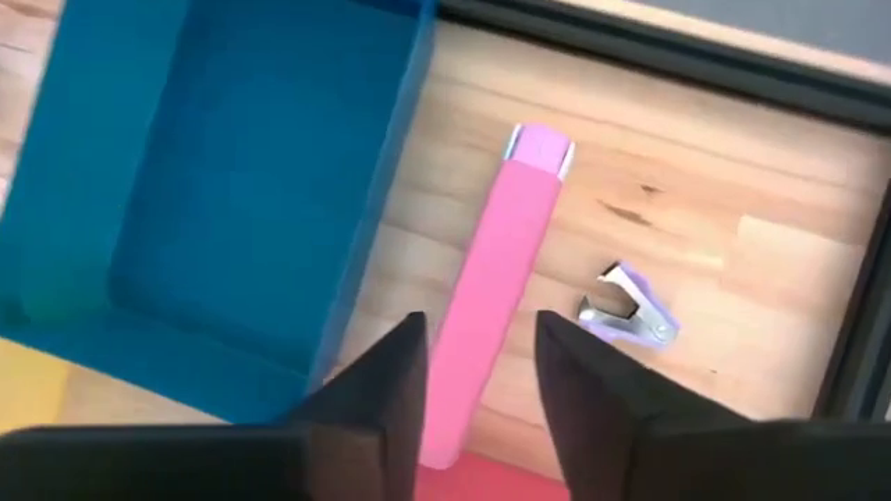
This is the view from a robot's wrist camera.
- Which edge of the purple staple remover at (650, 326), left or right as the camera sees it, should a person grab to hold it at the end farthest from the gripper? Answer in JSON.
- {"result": "right"}
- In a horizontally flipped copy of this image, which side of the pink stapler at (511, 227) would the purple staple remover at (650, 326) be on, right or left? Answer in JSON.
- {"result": "left"}
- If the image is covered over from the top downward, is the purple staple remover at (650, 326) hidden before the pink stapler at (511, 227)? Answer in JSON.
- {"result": "no"}
